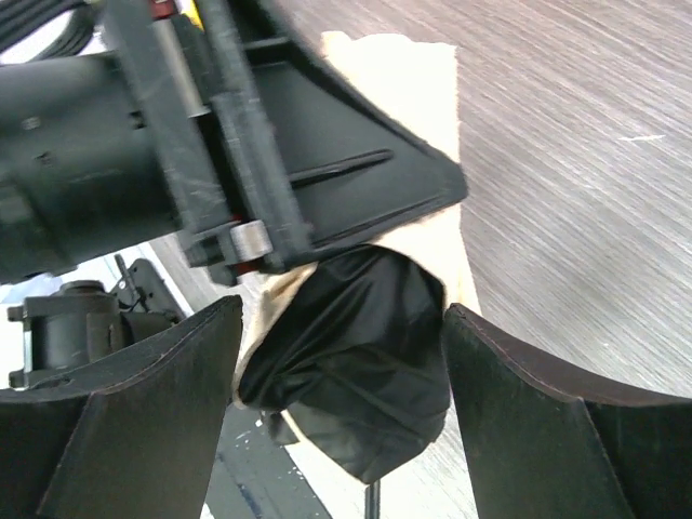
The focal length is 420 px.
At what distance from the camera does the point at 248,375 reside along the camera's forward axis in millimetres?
140

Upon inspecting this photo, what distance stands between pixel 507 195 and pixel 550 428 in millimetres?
281

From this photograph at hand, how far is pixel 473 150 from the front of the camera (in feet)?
1.121

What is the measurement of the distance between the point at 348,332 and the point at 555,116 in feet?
0.903

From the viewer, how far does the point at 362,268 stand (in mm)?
139

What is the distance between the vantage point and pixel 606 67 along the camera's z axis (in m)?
0.309

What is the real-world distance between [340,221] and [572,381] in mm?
78

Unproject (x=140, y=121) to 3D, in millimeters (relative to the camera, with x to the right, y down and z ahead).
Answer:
(-53, -35, 107)

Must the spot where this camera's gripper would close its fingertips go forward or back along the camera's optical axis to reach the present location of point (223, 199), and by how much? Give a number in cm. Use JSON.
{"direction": "back", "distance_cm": 4.2}

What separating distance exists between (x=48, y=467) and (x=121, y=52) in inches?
3.51

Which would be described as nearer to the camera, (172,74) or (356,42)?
(172,74)

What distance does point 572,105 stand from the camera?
12.39 inches

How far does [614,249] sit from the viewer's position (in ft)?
0.957

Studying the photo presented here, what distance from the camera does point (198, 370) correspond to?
0.109m

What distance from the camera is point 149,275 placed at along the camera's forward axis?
0.463 meters

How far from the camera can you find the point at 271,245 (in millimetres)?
110

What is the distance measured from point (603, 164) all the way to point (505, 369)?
0.273 metres

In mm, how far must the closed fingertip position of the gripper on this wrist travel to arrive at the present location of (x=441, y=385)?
45

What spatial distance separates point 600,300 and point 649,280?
3.2 centimetres

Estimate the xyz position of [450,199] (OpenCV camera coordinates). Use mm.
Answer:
(37, -21, 153)

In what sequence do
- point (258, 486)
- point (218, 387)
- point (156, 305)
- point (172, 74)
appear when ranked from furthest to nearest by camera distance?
point (156, 305) > point (258, 486) > point (218, 387) > point (172, 74)

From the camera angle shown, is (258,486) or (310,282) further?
(258,486)

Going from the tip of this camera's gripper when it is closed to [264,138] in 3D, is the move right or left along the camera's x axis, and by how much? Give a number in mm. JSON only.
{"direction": "left", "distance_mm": 19}

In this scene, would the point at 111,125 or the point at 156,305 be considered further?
the point at 156,305

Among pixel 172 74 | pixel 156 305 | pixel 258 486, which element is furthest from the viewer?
pixel 156 305

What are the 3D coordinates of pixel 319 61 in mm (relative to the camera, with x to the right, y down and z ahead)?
(-8, -58, 124)

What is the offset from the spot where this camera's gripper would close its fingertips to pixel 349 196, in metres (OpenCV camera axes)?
(0.003, -0.038, -0.014)
